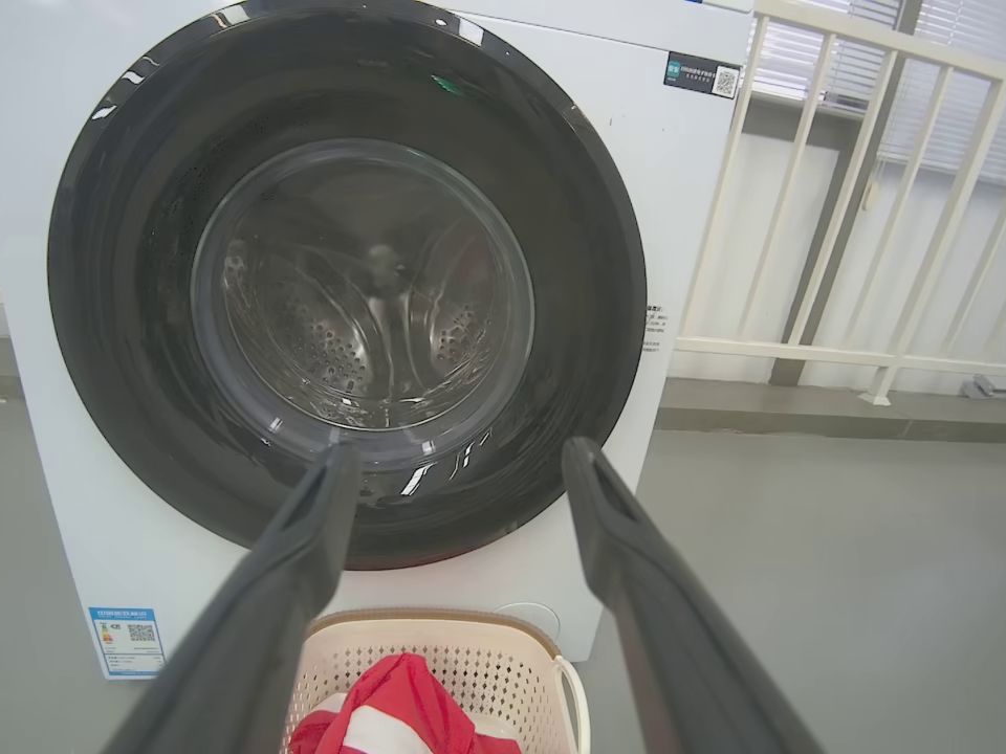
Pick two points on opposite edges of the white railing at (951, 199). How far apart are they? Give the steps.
True span ~ 92.2 cm
Edge pixels: (911, 369), (984, 59)
Apparent span = sqrt((984 - 911)**2 + (369 - 59)**2) = 318 px
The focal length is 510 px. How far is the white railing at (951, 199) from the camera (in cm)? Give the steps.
Distance from the camera = focal length * true span / apparent span = 510 * 92.2 / 318 = 147.9 cm
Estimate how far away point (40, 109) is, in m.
0.361
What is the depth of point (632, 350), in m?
0.459
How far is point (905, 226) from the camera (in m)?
1.521
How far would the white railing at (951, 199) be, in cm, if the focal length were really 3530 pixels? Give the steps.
Distance from the camera = focal length * true span / apparent span = 3530 * 92.2 / 318 = 1023.5 cm
